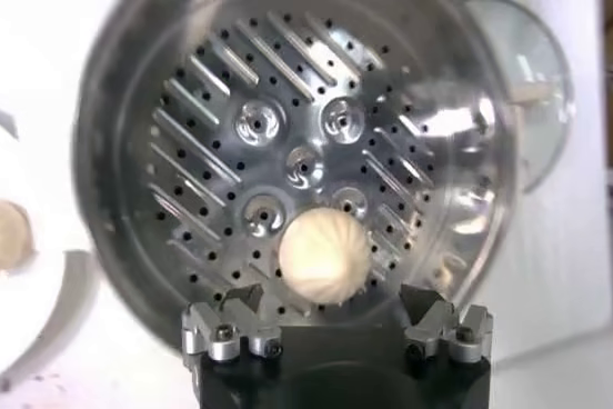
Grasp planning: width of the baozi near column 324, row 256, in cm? 7.2 cm
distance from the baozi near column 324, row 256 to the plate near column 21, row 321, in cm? 32.0 cm
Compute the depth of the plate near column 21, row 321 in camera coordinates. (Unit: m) 0.357 m
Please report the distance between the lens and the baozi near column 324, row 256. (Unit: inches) 10.6 in
